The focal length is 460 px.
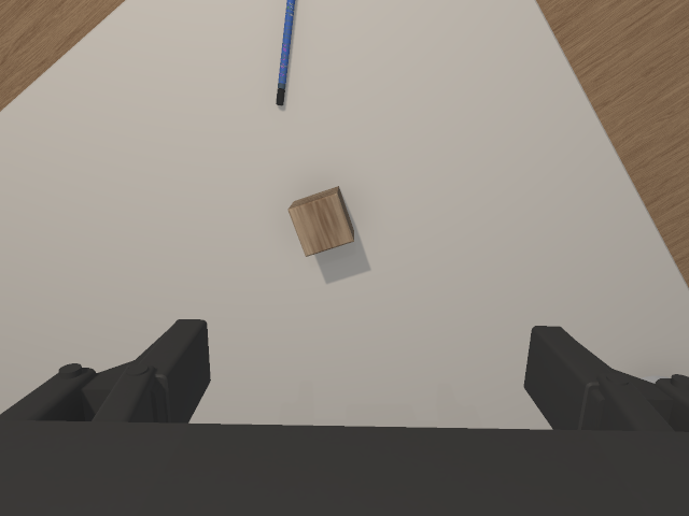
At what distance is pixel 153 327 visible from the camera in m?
0.490

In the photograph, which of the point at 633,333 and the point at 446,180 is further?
the point at 633,333

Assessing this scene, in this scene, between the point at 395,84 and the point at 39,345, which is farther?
the point at 39,345

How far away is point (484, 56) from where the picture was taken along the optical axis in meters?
0.407

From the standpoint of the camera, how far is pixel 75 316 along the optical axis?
1.602ft

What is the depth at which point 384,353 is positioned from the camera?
493mm

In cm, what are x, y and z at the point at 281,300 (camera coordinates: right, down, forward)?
(-6.5, 4.4, 47.8)

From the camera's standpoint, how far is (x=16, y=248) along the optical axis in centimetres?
46.8

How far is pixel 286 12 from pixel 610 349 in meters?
0.460

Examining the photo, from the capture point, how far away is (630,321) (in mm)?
477

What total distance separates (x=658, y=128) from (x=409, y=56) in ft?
3.986

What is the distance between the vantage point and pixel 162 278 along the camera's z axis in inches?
18.66

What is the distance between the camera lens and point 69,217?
1.500 feet

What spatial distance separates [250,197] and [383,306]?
17.4cm

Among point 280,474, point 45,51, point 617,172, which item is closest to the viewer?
point 280,474

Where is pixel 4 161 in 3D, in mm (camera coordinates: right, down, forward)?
(-326, -92, 442)

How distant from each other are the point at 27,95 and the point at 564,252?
53.1cm

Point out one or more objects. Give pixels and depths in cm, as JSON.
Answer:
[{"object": "pen", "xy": [285, 52], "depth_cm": 40.2}, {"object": "cube", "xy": [322, 221], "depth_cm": 40.6}]
